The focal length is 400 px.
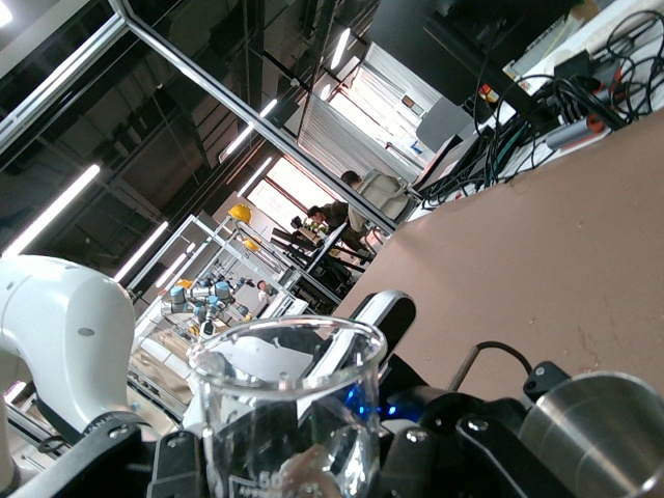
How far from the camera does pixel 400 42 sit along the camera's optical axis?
3.290ft

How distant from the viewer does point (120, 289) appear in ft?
1.578

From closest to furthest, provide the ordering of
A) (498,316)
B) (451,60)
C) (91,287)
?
(91,287) < (498,316) < (451,60)

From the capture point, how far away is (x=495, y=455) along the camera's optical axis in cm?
9.1

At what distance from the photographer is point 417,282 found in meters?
0.833

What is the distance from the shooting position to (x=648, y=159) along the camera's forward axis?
0.444 m

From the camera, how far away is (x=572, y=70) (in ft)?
2.558

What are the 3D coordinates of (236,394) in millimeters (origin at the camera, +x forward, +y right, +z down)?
(92, -23, 33)

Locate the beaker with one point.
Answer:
(282, 399)

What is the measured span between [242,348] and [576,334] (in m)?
0.345

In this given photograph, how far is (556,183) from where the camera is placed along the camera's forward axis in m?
0.600

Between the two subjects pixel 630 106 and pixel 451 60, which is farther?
pixel 451 60

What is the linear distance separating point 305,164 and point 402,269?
1.880 ft

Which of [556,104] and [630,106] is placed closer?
[630,106]

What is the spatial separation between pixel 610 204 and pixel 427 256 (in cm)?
45.6

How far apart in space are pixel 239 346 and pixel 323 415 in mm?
39

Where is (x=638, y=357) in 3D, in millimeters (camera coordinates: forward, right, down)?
(293, 224, 79)

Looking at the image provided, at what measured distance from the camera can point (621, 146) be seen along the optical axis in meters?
0.512
